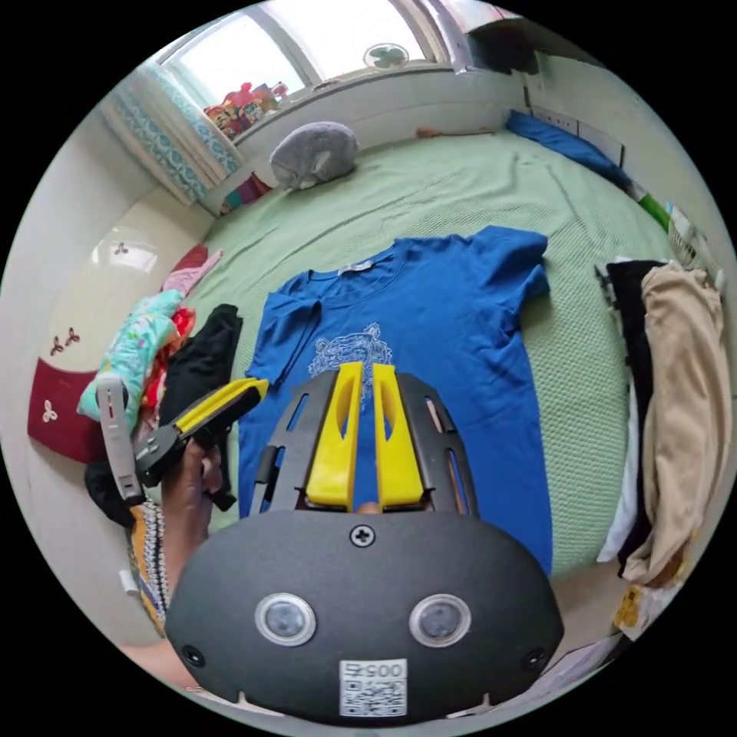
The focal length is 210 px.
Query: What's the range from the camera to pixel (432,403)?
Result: 0.09 m.
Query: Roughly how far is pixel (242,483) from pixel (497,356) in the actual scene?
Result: 0.38 m.
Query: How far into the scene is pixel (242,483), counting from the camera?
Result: 0.27 m.
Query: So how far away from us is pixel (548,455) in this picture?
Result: 0.16 m.
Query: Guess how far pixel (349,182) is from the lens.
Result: 0.55 m.
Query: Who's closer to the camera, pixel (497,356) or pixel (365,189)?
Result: Pixel (497,356).
